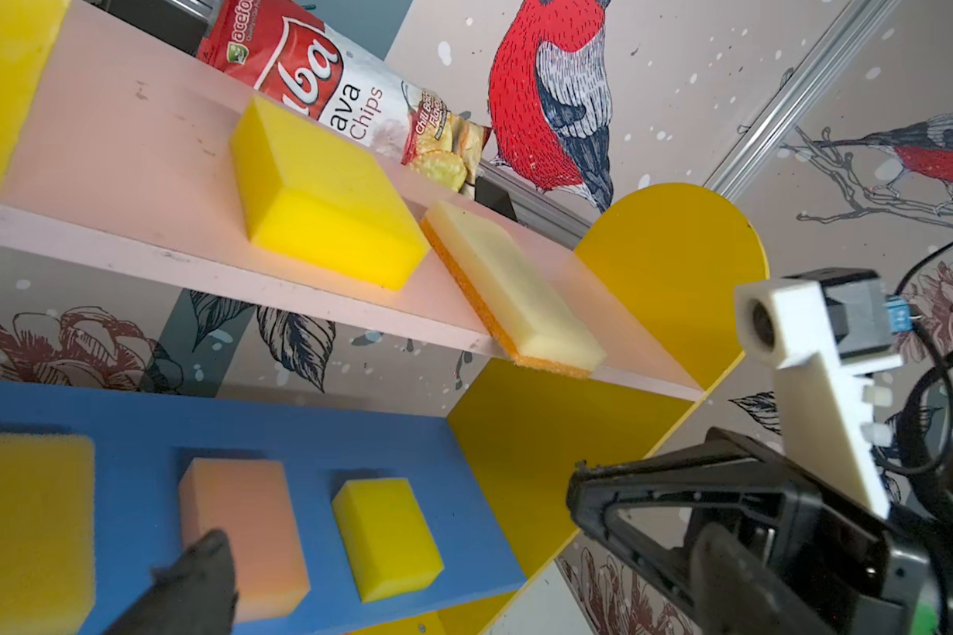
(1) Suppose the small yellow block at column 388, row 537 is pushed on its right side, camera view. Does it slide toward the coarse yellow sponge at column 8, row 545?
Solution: Yes
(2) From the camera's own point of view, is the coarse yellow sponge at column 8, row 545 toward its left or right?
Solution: Left
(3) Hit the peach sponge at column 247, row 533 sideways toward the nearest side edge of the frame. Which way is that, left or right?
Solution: Left
